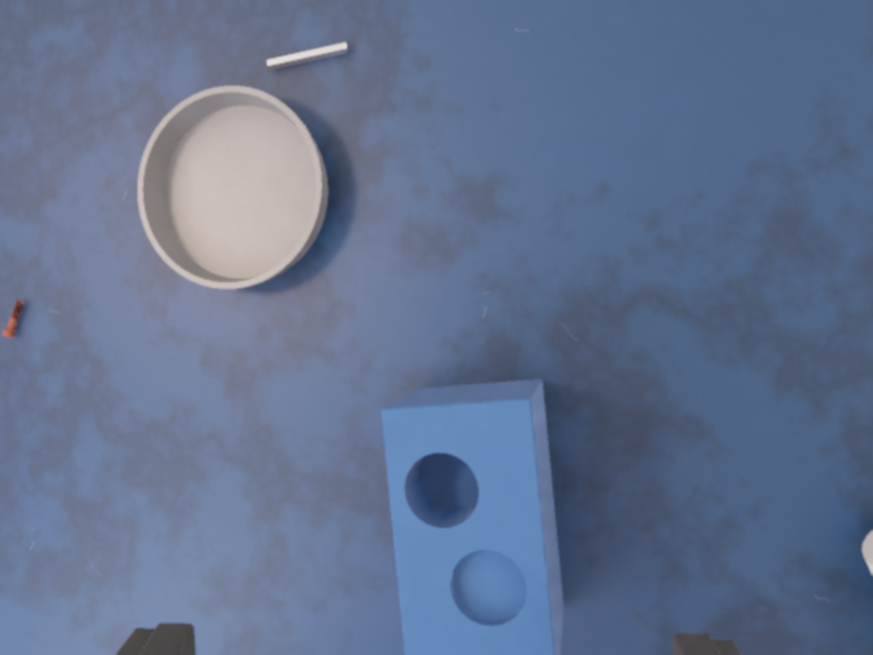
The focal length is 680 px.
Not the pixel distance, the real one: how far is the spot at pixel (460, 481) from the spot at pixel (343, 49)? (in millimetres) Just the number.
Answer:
167
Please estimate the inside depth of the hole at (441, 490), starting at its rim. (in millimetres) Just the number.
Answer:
18
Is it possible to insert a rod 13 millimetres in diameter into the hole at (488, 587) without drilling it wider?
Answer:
yep
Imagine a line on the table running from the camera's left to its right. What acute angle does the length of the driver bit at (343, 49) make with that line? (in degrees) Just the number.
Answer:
7
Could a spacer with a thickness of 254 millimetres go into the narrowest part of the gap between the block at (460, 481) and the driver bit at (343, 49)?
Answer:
nope
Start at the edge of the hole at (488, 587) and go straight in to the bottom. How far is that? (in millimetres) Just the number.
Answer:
4
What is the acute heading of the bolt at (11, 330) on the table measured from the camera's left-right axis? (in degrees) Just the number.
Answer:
66
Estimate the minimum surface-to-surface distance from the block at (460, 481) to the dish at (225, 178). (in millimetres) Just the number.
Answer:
68
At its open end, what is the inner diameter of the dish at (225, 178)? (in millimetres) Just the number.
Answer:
73
